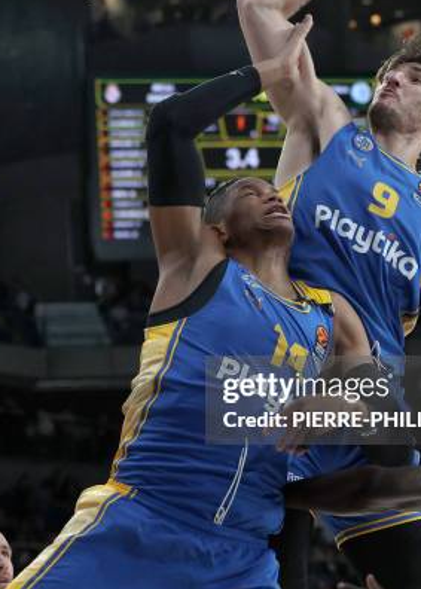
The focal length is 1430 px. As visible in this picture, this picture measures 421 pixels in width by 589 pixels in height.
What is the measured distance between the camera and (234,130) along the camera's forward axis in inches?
520

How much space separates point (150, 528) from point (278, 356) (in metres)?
0.56

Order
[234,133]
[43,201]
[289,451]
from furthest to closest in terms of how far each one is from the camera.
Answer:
[43,201] → [234,133] → [289,451]

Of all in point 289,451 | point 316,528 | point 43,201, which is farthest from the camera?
point 43,201

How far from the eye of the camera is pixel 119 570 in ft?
11.8

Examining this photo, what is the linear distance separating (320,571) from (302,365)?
39.2ft

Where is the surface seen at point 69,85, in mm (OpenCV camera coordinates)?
(-2123, -3140, 21468)

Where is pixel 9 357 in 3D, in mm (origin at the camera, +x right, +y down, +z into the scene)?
(-2434, 765, 17459)

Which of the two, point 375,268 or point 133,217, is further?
point 133,217

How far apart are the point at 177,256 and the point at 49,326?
14.5 m

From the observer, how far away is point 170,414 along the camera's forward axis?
12.2 feet

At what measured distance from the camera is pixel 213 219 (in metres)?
3.95

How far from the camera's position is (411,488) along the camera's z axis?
3.81 meters

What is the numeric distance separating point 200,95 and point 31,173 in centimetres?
1736

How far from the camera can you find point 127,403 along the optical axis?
12.9 ft

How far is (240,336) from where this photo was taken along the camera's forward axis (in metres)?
3.74

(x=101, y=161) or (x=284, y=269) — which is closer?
(x=284, y=269)

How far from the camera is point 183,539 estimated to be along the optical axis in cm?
365

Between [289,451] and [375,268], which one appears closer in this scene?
[289,451]

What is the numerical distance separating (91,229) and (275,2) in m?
9.50

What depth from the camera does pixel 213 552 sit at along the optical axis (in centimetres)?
367

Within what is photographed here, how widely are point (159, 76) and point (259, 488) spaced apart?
412 inches

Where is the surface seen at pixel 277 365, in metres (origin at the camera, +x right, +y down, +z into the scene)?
(0.18, 0.19, 3.79)
